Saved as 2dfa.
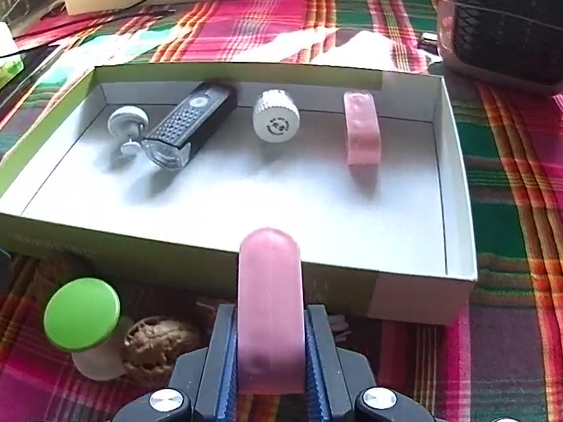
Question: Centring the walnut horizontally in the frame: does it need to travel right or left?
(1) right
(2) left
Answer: (1) right

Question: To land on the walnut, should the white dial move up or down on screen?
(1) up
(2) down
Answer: (2) down

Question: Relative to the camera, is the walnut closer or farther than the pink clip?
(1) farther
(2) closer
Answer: (2) closer

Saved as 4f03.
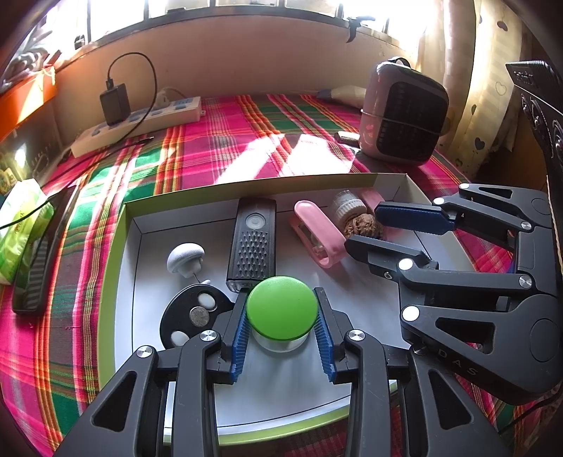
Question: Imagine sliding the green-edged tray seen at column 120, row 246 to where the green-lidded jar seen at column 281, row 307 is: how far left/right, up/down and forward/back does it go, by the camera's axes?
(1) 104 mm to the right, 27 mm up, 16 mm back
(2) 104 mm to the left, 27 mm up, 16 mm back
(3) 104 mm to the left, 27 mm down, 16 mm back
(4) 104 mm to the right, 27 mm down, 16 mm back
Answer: (4) 104 mm to the right, 27 mm down, 16 mm back

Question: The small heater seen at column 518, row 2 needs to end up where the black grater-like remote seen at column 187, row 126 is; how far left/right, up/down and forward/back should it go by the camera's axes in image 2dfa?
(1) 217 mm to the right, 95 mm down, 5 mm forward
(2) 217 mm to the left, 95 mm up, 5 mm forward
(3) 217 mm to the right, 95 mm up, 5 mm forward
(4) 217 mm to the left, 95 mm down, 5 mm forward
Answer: (4) 217 mm to the left, 95 mm down, 5 mm forward

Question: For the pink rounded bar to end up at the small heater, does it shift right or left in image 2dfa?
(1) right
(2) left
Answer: (1) right

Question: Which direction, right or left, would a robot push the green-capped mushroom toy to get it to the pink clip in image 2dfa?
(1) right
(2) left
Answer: (1) right

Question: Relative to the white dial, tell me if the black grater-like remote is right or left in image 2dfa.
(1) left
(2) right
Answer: (1) left

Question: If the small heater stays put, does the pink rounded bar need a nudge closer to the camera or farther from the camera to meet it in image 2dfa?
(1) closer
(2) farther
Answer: (2) farther

